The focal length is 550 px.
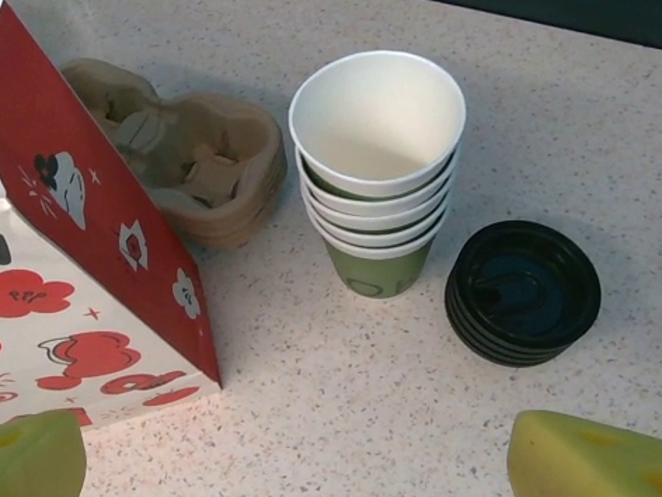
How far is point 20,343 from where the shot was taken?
24.8 centimetres

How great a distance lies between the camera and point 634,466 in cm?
7.3

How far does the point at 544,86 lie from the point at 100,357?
1.433ft

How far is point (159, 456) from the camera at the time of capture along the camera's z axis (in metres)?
0.379

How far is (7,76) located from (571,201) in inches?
15.82

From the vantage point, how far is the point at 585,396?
1.245ft

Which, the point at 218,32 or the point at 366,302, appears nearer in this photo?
the point at 366,302

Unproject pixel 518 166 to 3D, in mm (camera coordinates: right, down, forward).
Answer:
(155, -69, 470)

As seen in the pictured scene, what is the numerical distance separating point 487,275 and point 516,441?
0.963ft

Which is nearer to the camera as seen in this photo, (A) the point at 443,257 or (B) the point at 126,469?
(B) the point at 126,469

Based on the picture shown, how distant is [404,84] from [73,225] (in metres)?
0.186

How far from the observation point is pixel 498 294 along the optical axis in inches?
14.68

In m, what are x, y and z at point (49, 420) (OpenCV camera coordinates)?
(-0.043, 0.026, 0.081)

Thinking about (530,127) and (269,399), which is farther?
(530,127)

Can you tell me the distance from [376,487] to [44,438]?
320 mm

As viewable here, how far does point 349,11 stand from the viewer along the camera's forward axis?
578mm

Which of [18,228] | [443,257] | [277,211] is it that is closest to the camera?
[18,228]

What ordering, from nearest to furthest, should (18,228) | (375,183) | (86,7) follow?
(18,228)
(375,183)
(86,7)

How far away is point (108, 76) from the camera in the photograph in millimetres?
427

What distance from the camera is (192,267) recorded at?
42.2 cm

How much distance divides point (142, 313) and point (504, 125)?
35.8 centimetres

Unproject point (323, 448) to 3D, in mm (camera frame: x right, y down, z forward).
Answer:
(-6, 135, 376)

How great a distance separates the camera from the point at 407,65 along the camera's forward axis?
296 mm
